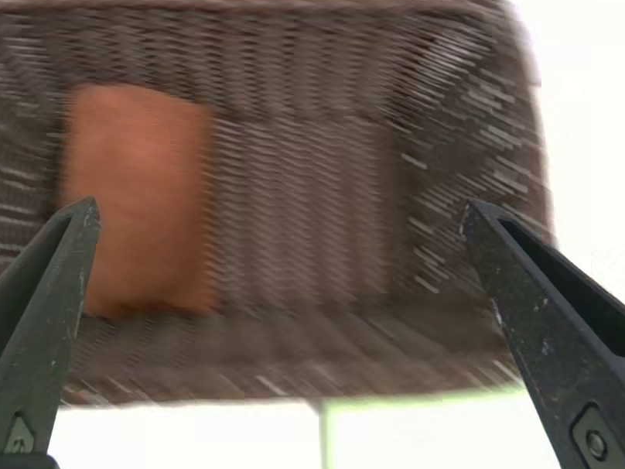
### Tell me the distance from the viewpoint to the spot at column 384, row 165. [centimeters]
Maybe 34.3 cm.

### Tell me the distance from the viewpoint to the spot at column 220, row 467. [centimeters]
Maybe 29.2 cm.

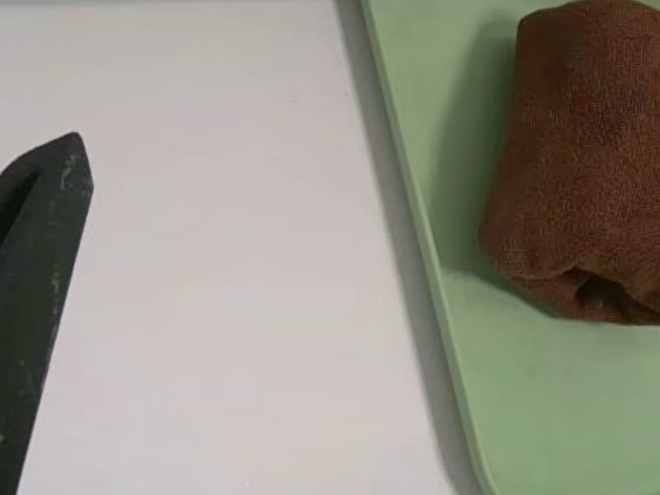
### Tell me the distance from the viewpoint to the spot at column 88, row 39. [centimeters]
Maybe 33.4 cm.

### Tell me the distance from the viewpoint to the spot at column 3, row 229. [centimeters]
Maybe 10.1 cm.

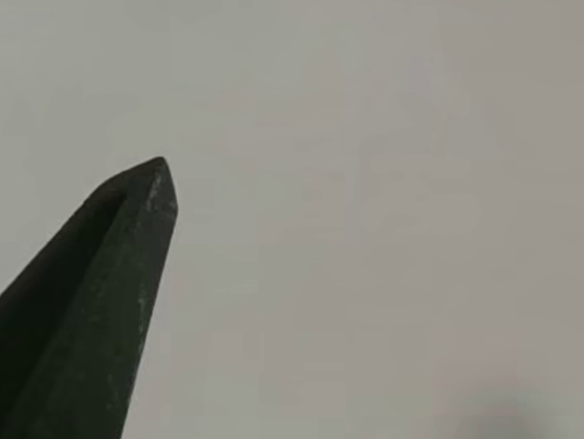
### Tell me the distance from the viewpoint to the spot at column 130, row 252. [centimeters]
Maybe 10.9 cm.

### Tell me the distance from the viewpoint to the spot at column 482, row 288. [centimeters]
Maybe 22.2 cm.

